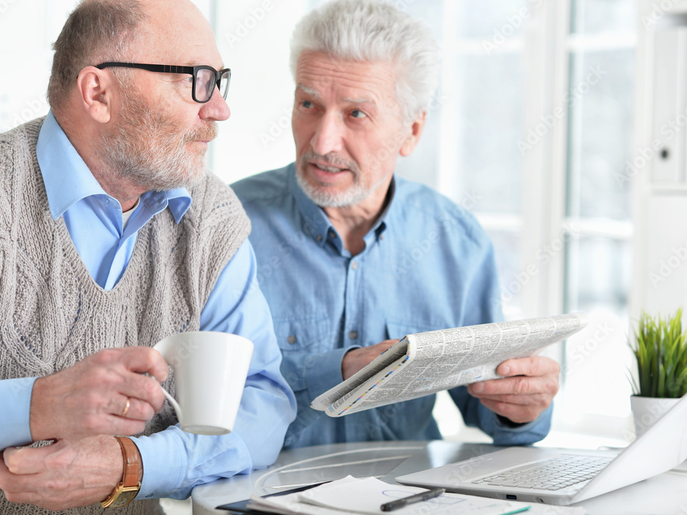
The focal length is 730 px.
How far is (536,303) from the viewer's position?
3096 millimetres

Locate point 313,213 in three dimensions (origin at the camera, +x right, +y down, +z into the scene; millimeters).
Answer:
(-65, -96, 1601)

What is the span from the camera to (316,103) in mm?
1583

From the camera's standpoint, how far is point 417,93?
66.2 inches

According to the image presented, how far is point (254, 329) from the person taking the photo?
130 cm

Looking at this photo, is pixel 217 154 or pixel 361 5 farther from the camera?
pixel 217 154

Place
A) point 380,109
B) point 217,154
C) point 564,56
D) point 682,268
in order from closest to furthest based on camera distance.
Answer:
point 380,109
point 682,268
point 564,56
point 217,154

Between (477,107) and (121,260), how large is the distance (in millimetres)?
2512

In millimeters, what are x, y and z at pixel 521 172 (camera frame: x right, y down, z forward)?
(787, -379, 3227)

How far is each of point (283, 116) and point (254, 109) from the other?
0.15 meters

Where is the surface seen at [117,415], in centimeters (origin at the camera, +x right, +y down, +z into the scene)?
(-28, 19, 89)

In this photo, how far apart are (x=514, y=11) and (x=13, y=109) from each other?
207cm

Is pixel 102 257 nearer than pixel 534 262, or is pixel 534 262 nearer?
pixel 102 257

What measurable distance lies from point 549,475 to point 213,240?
2.23 feet

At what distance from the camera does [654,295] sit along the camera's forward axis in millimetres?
2177

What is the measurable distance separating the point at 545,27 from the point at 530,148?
0.50m

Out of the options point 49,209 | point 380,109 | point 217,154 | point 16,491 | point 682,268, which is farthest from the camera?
point 217,154

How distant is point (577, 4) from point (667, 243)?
1.31 metres

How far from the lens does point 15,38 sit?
2.67m

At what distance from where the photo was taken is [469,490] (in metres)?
1.02

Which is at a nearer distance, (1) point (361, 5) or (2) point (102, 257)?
(2) point (102, 257)

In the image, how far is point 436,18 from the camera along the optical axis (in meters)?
3.42

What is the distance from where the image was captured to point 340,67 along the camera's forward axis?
156 cm
